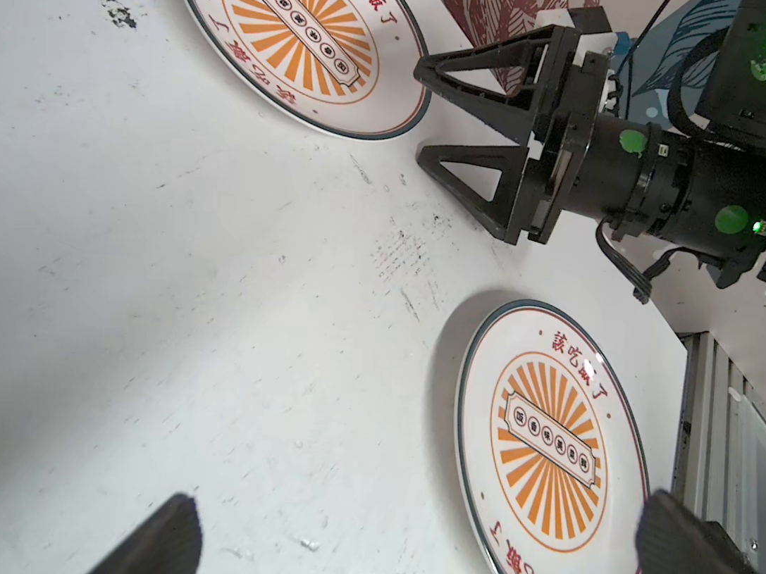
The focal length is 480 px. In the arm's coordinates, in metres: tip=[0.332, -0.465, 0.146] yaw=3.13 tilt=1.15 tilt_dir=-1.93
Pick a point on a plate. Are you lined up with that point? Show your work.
Plate: pixel (300, 10)
Where the gripper would land, going straight down: (210, 542)
Gap right in the image: about -0.009 m (as if seen from straight overhead; perspective puts the point's pixel right of the landing spot)
Gap up in the image: about 0.284 m
Image right, in the arm's axes = (cos(yaw), sin(yaw)) = (cos(3.13), sin(3.13)) = (-1.000, 0.012)
Image up, in the arm's axes = (-sin(yaw), cos(yaw)) = (-0.012, -1.000)
Move = gap right * image right + gap up * image up = -0.009 * (-1.000, 0.012) + 0.284 * (-0.012, -1.000) = (0.006, -0.284) m
Target = tip + move = (0.332, -0.465) + (0.006, -0.284) = (0.338, -0.749) m
Distance to move = sqrt(0.006^2 + (-0.284)^2) = 0.284 m
Lined up (within 0.02 m)? 0.284 >= 0.02, so no
